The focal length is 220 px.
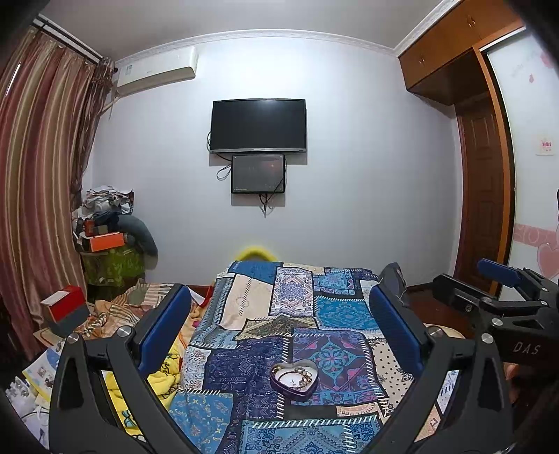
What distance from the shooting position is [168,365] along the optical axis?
0.431m

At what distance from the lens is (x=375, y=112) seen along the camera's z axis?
1573mm

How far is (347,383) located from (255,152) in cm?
151.6

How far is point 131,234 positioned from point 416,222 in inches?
96.89

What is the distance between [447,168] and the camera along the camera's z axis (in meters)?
1.673

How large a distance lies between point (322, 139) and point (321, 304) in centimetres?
128.3

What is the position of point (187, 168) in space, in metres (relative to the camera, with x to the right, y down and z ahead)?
(-0.751, -0.451, 1.572)

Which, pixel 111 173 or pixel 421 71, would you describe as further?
pixel 111 173

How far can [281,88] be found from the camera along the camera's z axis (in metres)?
1.516

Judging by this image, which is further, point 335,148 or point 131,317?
point 335,148

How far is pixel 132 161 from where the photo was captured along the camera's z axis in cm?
152.4

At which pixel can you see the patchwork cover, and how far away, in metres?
(245, 370), 0.390 metres

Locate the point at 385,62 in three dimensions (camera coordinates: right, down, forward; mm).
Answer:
(1057, -1636, 1499)

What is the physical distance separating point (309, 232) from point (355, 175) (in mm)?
601

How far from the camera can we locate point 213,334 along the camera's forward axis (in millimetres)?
549

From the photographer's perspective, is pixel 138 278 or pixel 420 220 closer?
pixel 138 278

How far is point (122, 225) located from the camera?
4.246ft

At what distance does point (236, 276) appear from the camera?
2.856 feet
